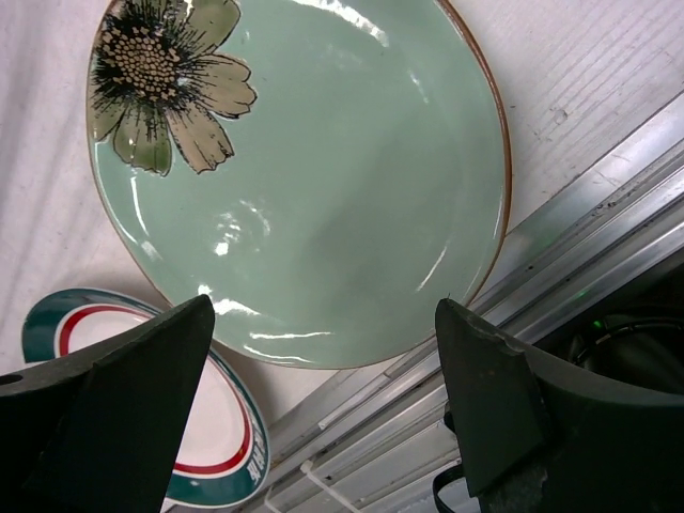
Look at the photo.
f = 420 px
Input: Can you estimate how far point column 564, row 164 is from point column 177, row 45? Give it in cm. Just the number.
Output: 17.1
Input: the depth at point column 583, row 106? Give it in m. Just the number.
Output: 0.158
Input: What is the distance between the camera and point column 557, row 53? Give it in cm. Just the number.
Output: 15.2
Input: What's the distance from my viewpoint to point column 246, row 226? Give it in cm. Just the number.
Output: 21.8
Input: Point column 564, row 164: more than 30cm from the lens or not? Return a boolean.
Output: false
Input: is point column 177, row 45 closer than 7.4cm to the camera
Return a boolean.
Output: false
